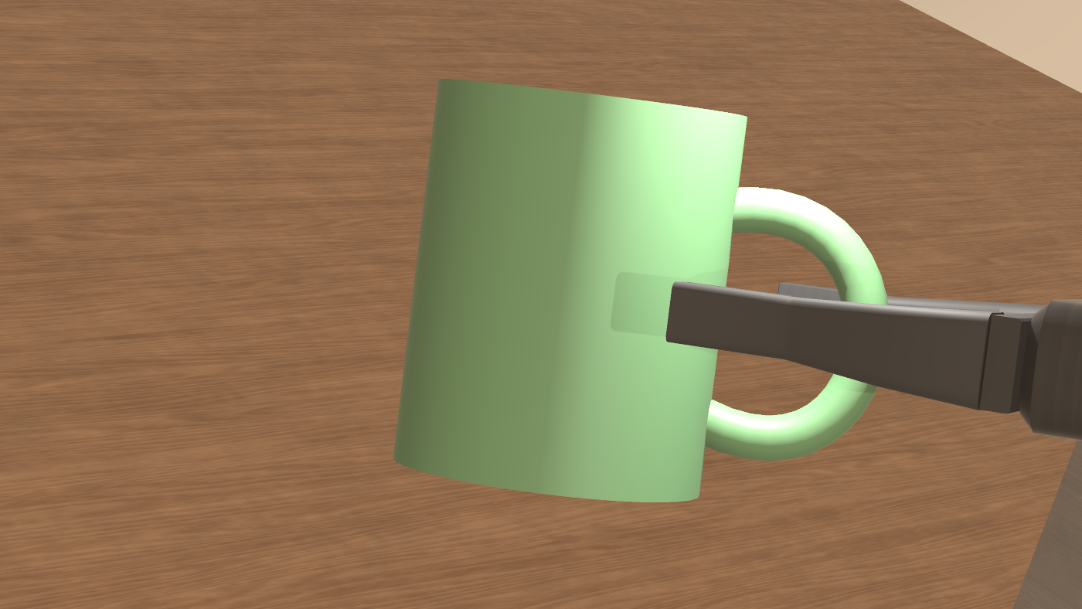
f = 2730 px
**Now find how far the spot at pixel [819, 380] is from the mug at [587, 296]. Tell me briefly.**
I'd say 2.96 m.

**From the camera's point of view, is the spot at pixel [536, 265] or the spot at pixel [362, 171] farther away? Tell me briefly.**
Probably the spot at pixel [362, 171].

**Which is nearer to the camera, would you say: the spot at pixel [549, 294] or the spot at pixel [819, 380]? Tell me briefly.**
The spot at pixel [549, 294], by the look of it.

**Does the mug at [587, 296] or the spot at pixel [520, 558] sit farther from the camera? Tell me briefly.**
The farther one is the spot at pixel [520, 558].

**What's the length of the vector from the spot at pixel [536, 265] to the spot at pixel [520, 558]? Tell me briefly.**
The distance is about 2.26 m.

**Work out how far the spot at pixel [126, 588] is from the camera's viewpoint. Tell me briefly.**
About 2.53 m from the camera.

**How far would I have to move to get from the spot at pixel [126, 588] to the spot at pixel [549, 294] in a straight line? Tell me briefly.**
Around 2.02 m.

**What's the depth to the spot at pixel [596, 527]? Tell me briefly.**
2.92 m.

